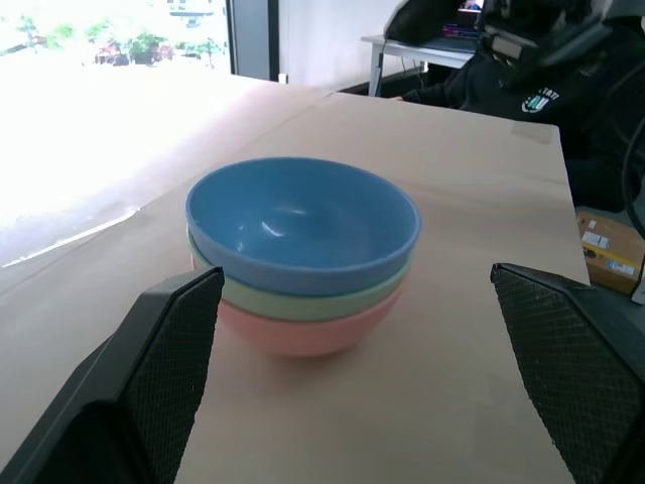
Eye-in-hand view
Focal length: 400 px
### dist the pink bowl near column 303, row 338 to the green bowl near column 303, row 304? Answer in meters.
0.025 m

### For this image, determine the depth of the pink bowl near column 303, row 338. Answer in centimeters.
20.4 cm

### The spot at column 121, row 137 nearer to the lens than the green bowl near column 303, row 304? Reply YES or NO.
NO

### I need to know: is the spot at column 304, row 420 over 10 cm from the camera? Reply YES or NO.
YES

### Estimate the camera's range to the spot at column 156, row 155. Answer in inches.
19.2 in

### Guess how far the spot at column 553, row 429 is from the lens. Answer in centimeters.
7.6 cm

